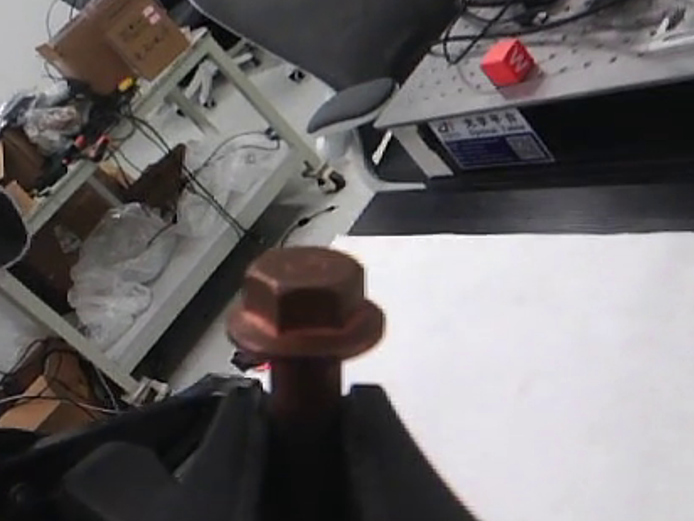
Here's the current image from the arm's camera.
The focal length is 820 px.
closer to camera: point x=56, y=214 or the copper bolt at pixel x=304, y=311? The copper bolt at pixel x=304, y=311, I think.
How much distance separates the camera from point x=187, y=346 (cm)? About 297.5cm.
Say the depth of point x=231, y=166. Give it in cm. It's roughly 336.5cm from the lens.
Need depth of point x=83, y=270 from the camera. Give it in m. Close to 3.048m.
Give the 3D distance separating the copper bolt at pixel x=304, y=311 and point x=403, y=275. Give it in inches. Best guess: 25.2in.
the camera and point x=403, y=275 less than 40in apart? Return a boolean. true
